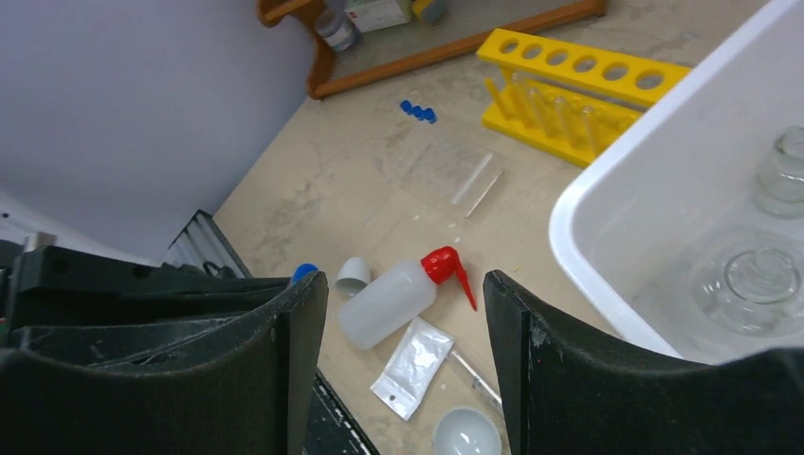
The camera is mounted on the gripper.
If the robot turns its camera a little to the left, does the yellow six-hole rack @ 578,90 move toward the middle of the view?
1: no
2: yes
Answer:
1
Which image half, left or right, should the arm drop a lid in so it is on the other side from the yellow six-hole rack @ 578,90?
1: right
2: left
Answer:
2
